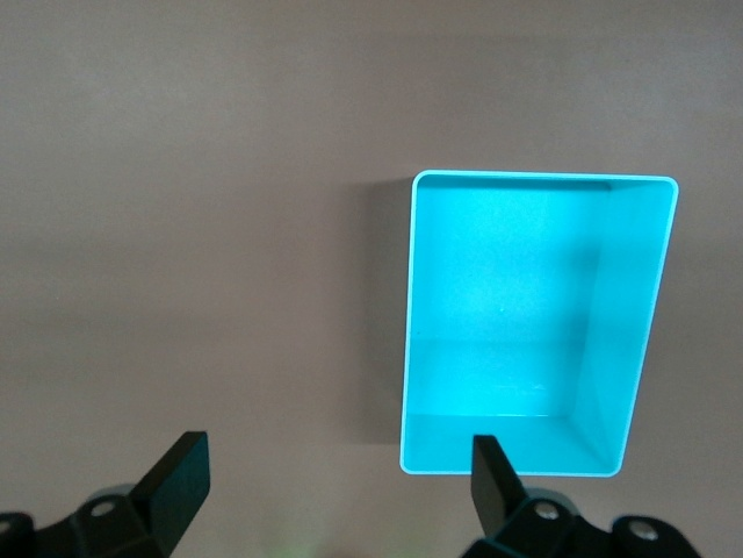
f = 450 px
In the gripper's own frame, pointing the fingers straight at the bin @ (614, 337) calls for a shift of 0.275 m to the right and 0.039 m down.
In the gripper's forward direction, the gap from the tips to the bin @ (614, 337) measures 0.316 m.
